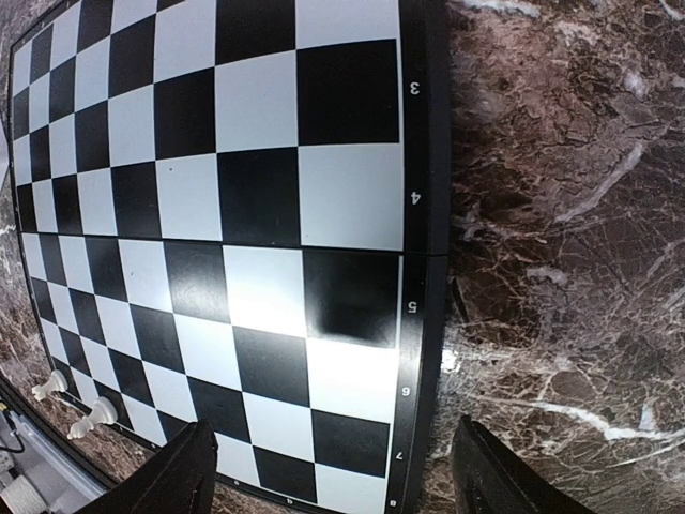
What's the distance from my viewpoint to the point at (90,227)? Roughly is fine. About 6 inches.
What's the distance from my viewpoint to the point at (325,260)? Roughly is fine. About 5 inches.
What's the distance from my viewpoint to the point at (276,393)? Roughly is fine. About 5 inches.
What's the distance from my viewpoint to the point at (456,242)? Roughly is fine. About 5 inches.
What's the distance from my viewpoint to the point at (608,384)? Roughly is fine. About 4 inches.
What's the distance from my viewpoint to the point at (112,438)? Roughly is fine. About 10 inches.
